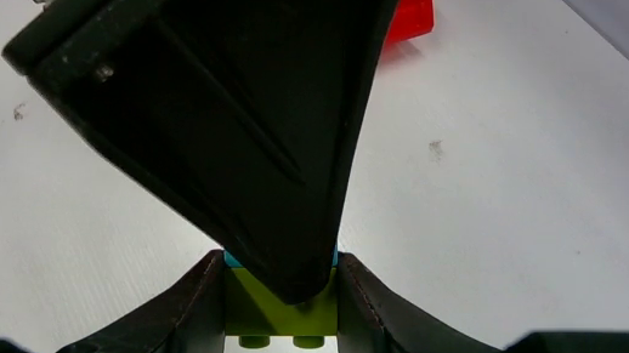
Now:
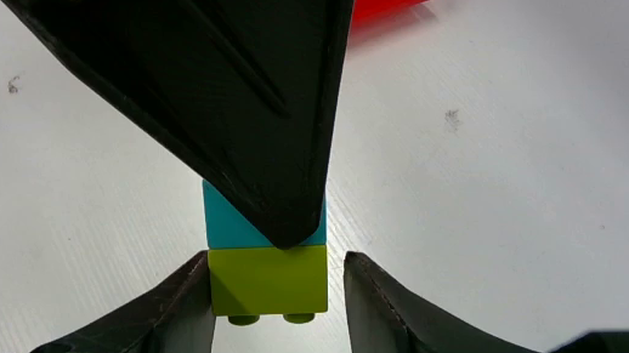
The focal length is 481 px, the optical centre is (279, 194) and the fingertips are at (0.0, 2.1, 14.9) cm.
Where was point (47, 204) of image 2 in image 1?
[49, 226]
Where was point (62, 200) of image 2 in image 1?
[63, 223]
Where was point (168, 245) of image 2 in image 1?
[163, 266]
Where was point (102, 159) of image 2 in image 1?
[102, 184]
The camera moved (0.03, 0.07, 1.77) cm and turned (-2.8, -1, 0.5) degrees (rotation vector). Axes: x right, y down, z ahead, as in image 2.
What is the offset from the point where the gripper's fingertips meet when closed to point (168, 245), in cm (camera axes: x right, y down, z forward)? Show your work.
Same point in image 1: (163, 266)
Lens distortion: small
With the camera's turn undone = (163, 266) rotated by (2.8, 1, -0.5) degrees = (173, 243)
Parallax in x = 173 − 168 = 5 px, too small to triangulate
Depth by eye ≈ 33.3 cm
Right of the camera = (x − centre x) × depth ÷ focal length = (168 − 279) × 33.3 ÷ 481 = -7.7 cm
Down from the camera = (y − centre y) × depth ÷ focal length = (245 − 194) × 33.3 ÷ 481 = 3.5 cm
From the fingertips = (right, down, depth) − fingertips = (-7.7, 3.5, 33.3) − (0.0, 2.1, 14.9) = (-7.7, 1.4, 18.4) cm
Between the fingers? no
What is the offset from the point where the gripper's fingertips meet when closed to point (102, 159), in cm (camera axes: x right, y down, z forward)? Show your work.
Same point in image 1: (102, 184)
Lens distortion: small
With the camera's turn undone = (102, 184) rotated by (2.8, 1, -0.5) degrees = (111, 162)
Parallax in x = 111 − 102 = 9 px, too small to triangulate
Depth by eye ≈ 35.6 cm
Right of the camera = (x − centre x) × depth ÷ focal length = (102 − 279) × 35.6 ÷ 481 = -13.1 cm
Down from the camera = (y − centre y) × depth ÷ focal length = (159 − 194) × 35.6 ÷ 481 = -2.6 cm
From the fingertips = (right, down, depth) − fingertips = (-13.1, -2.6, 35.6) − (0.0, 2.1, 14.9) = (-13.1, -4.7, 20.7) cm
Between the fingers? no
